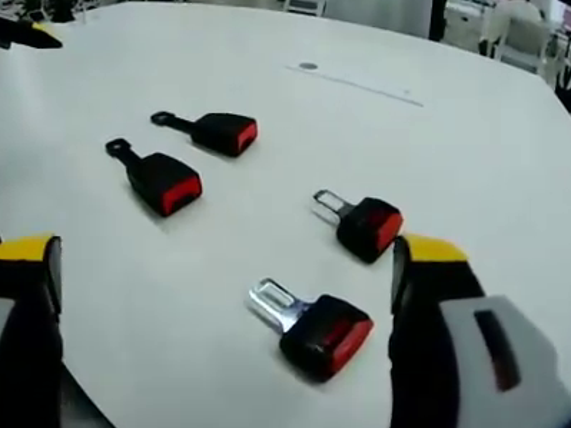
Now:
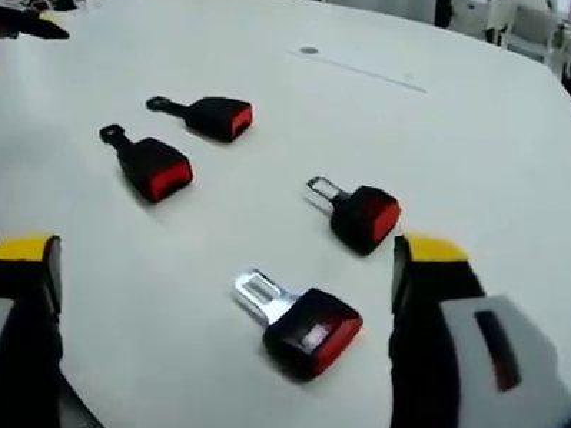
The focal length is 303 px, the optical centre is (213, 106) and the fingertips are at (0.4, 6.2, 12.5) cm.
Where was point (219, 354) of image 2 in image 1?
[236, 360]
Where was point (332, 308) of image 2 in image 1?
[345, 312]
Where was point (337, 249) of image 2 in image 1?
[343, 258]
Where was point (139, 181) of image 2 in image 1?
[149, 195]
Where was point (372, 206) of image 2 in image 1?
[376, 217]
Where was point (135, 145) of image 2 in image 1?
[143, 160]
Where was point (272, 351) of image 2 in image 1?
[288, 355]
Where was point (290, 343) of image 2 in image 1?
[307, 346]
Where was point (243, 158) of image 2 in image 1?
[250, 172]
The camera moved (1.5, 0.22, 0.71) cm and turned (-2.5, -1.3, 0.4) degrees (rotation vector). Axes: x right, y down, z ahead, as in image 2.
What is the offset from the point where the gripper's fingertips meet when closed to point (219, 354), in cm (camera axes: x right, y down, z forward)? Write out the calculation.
In image 1: (236, 360)
Lens distortion: too large to triangulate
Estimated depth ≈ 14.0 cm
Right of the camera ≈ 0.4 cm
Down from the camera ≈ 15.3 cm
Offset = (right, down, depth) - fingertips = (0.4, 15.3, 14.0) - (0.4, 6.2, 12.5) = (0.0, 9.1, 1.5) cm
Would the fingertips close on that exact spot? no
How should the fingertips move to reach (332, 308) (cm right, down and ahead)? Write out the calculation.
In image 1: (345, 312)
Lens distortion: too large to triangulate
Estimated depth ≈ 13.4 cm
Right of the camera ≈ 6.8 cm
Down from the camera ≈ 11.5 cm
Offset = (right, down, depth) - fingertips = (6.8, 11.5, 13.4) - (0.4, 6.2, 12.5) = (6.4, 5.3, 0.9) cm
Would the fingertips close on that exact spot? no
